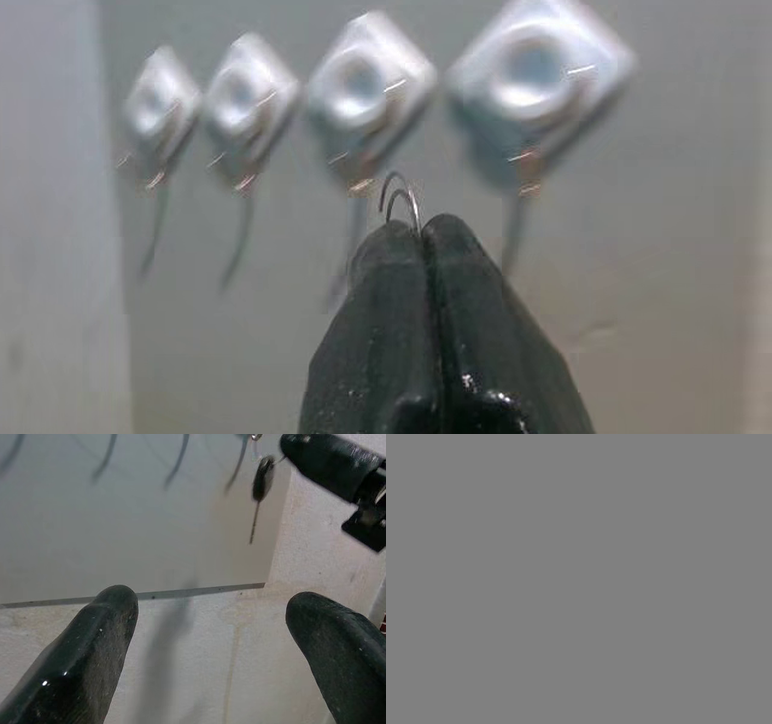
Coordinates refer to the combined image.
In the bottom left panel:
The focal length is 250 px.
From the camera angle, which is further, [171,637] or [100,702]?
[171,637]

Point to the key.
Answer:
(262, 484)

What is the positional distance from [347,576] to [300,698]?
0.886 ft

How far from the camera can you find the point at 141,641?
30.1 centimetres

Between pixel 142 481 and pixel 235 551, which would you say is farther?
pixel 235 551

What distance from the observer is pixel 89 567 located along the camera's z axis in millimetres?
240

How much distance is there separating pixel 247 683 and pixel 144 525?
1.032 feet

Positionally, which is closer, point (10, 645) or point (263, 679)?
point (10, 645)

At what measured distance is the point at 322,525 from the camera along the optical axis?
12.91 inches

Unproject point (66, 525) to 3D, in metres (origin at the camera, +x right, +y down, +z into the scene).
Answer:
(-0.111, -0.048, 0.219)

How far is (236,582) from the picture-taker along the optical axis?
314mm

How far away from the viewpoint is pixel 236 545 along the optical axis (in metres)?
0.289

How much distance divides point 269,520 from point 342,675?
24.6cm

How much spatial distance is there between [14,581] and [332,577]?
16.13 inches

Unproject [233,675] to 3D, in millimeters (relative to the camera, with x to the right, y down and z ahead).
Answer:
(65, 154, 392)

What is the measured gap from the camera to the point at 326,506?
1.039 feet

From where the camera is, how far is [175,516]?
249mm

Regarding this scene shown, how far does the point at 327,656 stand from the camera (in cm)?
7.6
